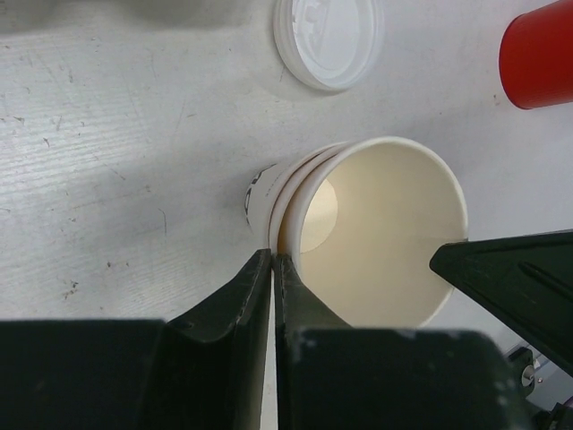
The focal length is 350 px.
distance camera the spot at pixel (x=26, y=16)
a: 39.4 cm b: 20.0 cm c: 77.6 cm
b
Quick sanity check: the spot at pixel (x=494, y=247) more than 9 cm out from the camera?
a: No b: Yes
b
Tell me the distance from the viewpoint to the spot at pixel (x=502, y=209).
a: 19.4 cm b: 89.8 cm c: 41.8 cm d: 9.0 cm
c
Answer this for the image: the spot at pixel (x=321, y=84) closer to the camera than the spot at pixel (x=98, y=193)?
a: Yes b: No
b
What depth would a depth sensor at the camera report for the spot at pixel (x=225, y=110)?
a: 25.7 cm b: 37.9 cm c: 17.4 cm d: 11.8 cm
a
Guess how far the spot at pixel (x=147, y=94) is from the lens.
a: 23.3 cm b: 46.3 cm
a
